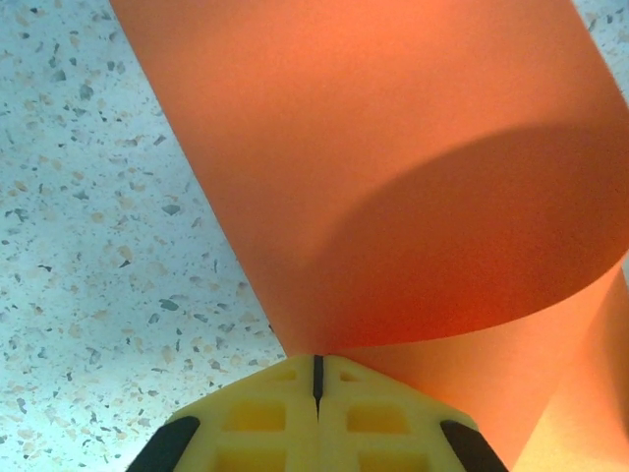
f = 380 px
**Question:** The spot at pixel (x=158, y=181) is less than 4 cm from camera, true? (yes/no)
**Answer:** no

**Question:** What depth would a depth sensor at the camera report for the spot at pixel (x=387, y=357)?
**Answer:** approx. 9.5 cm

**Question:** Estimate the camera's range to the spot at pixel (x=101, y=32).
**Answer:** approx. 9.2 cm

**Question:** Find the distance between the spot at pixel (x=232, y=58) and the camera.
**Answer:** approx. 9.2 cm

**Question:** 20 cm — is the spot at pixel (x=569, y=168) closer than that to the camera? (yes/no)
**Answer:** yes

